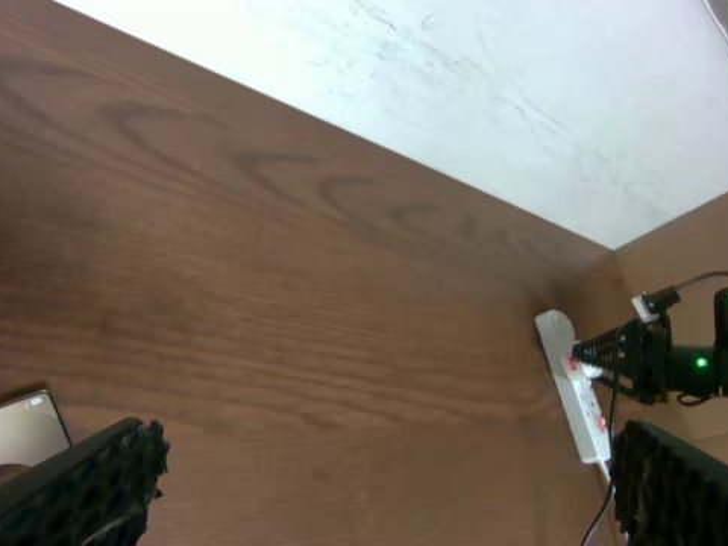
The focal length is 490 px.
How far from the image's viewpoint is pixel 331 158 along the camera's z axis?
56.2 centimetres

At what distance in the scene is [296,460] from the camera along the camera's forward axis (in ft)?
1.221

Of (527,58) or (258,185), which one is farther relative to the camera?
(527,58)

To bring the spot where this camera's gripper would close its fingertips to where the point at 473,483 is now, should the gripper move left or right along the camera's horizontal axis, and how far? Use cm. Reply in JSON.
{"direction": "right", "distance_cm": 10.5}

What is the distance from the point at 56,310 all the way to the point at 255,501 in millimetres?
179

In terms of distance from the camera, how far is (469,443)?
0.502 meters

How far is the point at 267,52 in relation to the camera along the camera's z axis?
49.3cm

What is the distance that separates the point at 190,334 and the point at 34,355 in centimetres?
9.5

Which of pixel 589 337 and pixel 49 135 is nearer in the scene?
pixel 49 135

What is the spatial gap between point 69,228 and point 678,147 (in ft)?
2.778

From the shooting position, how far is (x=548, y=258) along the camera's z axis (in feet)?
2.742

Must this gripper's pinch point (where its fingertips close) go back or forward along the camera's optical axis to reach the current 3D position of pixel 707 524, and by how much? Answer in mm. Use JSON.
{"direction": "back", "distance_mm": 24}

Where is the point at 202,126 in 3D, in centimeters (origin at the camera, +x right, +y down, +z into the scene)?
(-14.8, -13.4, 45.9)

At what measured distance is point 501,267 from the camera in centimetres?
71.1

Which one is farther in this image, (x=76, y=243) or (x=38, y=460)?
(x=76, y=243)

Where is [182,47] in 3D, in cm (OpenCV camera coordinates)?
(-17.1, -21.3, 47.3)

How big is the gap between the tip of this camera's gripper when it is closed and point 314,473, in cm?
30.9

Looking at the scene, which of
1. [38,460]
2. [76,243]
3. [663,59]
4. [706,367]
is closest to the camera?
[38,460]

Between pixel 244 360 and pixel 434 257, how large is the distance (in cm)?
30.3

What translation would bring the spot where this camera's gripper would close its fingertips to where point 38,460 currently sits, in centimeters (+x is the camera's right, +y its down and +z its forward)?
(-17.6, 6.6, 17.3)

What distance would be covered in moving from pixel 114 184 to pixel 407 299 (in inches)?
11.81

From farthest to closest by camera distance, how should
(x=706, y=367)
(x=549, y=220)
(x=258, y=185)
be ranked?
(x=549, y=220) > (x=706, y=367) > (x=258, y=185)

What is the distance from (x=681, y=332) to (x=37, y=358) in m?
1.033

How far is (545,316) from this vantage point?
0.689 m

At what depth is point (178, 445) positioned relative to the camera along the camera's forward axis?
1.064ft

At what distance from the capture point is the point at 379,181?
60.5 cm

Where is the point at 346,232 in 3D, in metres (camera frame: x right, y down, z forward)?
(-0.018, -0.043, 0.524)
